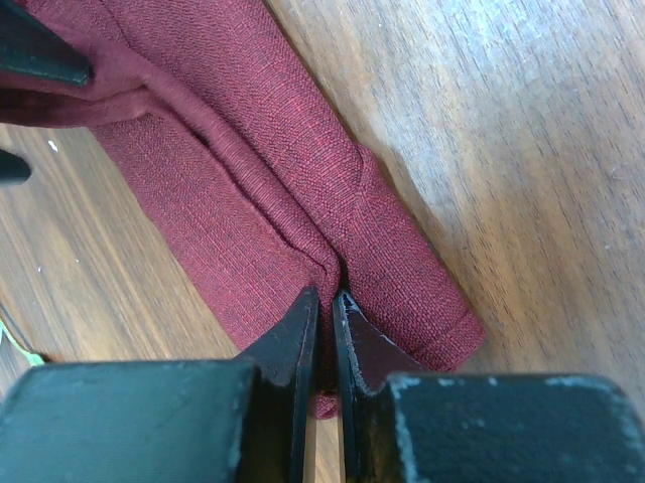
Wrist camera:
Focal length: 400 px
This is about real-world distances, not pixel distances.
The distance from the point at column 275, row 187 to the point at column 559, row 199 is 91 millimeters.
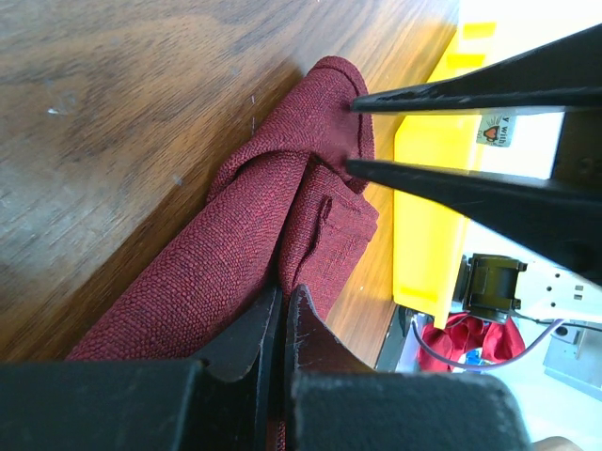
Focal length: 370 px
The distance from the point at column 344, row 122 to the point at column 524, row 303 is 413 millimeters.
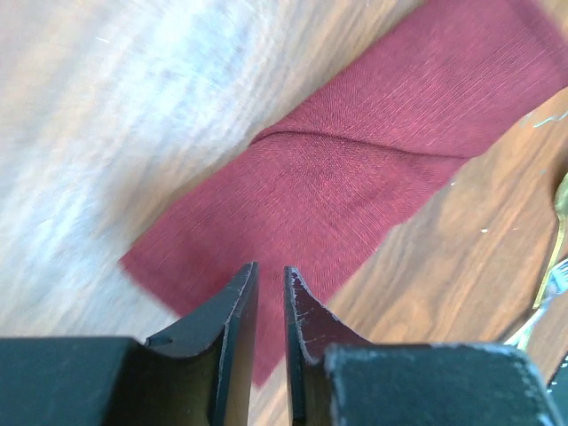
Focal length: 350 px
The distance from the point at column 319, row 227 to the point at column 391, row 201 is 43 millimeters.
